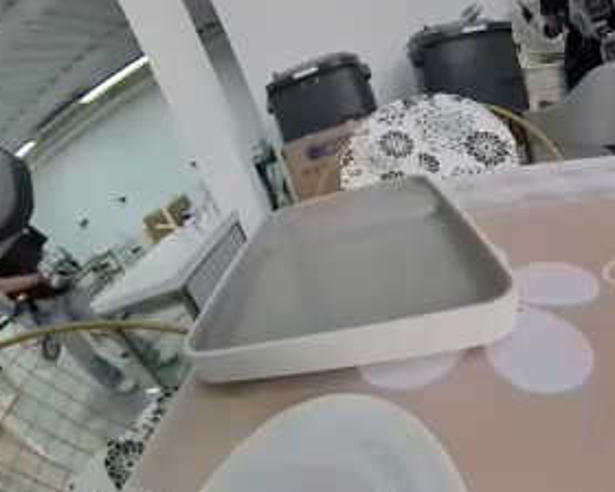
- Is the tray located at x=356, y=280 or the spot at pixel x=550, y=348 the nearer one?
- The spot at pixel x=550, y=348.
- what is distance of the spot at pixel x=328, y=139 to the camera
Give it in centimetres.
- 168.6 cm.
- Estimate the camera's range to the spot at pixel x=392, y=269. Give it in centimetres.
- 26.6 cm.
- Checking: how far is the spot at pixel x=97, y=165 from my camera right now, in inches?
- 192.6 in.
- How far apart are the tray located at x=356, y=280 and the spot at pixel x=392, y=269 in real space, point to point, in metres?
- 0.029 m.
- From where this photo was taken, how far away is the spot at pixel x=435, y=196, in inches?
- 14.1 in.
